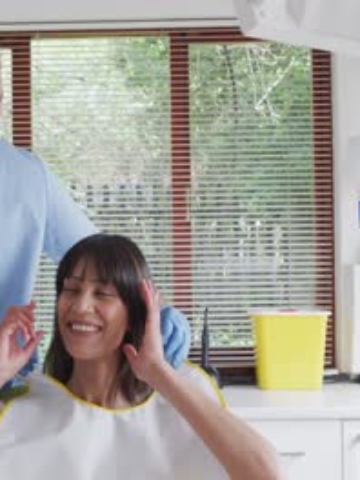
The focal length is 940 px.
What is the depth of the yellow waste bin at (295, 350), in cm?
329.7
